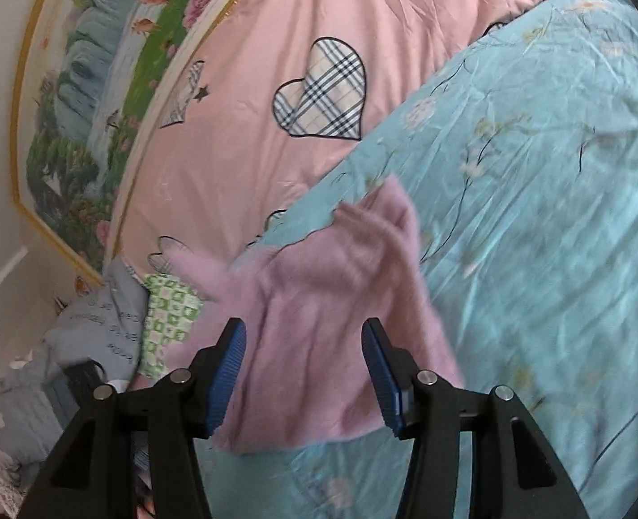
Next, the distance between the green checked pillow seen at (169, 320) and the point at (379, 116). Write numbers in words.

Seventy-five centimetres

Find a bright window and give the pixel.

Can't see any bright window

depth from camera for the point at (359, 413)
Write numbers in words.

Nineteen centimetres

